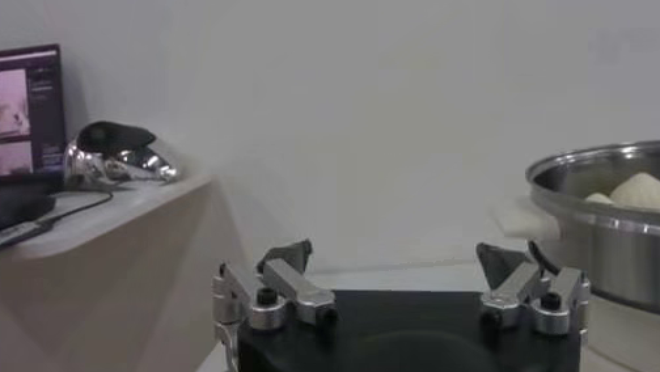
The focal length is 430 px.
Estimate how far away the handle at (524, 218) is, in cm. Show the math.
True size ≈ 5.2 cm
Edges: (493, 218), (554, 218)
Apparent size = 554 − 493 = 61 px
Depth = focal length × true size ÷ apparent size = 430 × 5.2 ÷ 61 = 36.7 cm
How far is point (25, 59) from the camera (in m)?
0.814
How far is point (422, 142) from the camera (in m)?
0.748
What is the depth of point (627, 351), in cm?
31.5
